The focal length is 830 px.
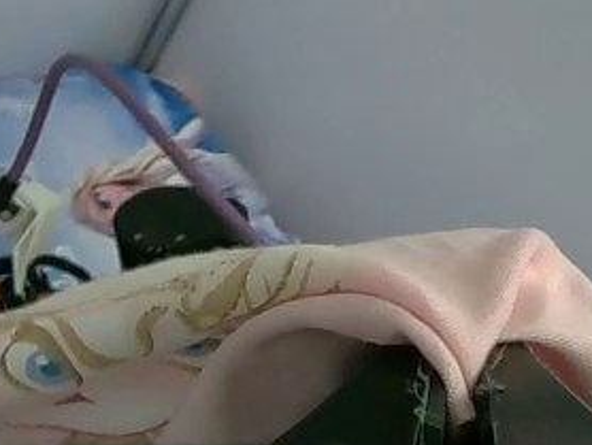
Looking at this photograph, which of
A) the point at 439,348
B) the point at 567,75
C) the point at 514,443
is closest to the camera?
the point at 514,443

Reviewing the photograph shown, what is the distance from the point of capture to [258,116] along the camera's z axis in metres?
1.14

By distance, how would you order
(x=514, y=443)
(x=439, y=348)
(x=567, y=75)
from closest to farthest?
(x=514, y=443), (x=439, y=348), (x=567, y=75)

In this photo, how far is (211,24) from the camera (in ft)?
3.77

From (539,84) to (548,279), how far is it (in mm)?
805

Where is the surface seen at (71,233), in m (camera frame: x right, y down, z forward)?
(-0.217, 0.010, 0.876)

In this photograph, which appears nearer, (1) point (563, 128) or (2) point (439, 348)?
(2) point (439, 348)

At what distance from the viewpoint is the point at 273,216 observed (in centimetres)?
106.1

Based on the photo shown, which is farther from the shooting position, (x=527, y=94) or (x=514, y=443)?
(x=527, y=94)

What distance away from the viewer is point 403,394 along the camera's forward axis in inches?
3.70

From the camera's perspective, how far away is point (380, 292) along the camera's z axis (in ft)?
0.39

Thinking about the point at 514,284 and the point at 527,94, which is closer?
the point at 514,284

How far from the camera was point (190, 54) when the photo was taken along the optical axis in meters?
1.19

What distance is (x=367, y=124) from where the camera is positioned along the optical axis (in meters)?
1.03

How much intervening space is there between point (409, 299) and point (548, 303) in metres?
0.02

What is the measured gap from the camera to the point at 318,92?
3.504ft

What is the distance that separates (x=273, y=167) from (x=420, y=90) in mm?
255

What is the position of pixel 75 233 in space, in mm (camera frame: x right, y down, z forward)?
(-213, 10, 877)

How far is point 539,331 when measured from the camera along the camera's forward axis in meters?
0.12

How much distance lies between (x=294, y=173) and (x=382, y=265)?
1004 mm

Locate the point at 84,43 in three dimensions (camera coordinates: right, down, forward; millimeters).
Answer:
(-265, -230, 1123)

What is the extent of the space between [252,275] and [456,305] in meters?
0.04

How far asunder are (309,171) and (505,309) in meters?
0.99
